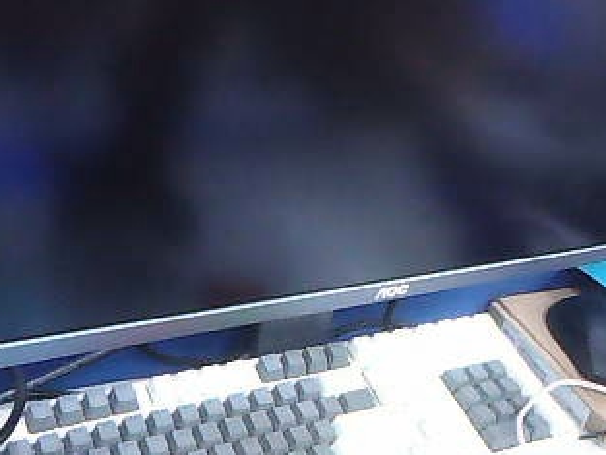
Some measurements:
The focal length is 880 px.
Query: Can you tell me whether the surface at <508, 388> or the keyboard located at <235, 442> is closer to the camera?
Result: Looking at the surface at <508, 388> and the keyboard located at <235, 442>, the camera sits closer to the keyboard located at <235, 442>.
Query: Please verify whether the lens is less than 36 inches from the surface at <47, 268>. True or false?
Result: True
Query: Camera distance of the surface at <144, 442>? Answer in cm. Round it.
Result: The surface at <144, 442> is at a depth of 58 centimetres.
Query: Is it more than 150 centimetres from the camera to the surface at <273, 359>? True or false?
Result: False
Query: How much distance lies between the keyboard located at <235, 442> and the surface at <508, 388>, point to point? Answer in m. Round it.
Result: The straight-line distance between the keyboard located at <235, 442> and the surface at <508, 388> is 0.23 metres.
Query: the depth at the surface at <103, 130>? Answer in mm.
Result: From the viewpoint of this photo, the surface at <103, 130> is 401 millimetres away.
